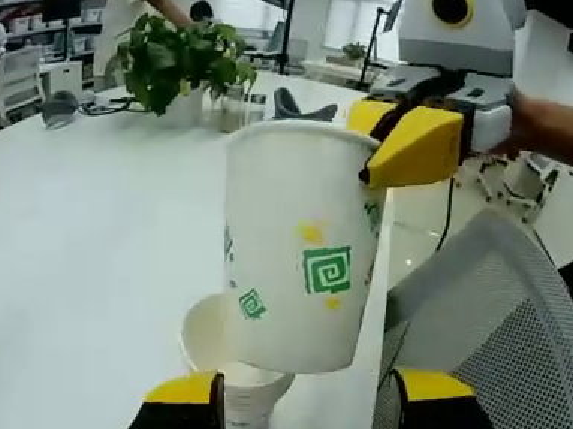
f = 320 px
**Question:** Measuring x from the photo's centre, increasing to the left, is the leafy potted plant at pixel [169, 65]'s horizontal error negative or positive?
**Answer:** Positive.

**Question:** Which should a helper touch first if told to work through the objects from left to right in this photo, the paper cup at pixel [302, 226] or the leafy potted plant?
**Answer:** The leafy potted plant.

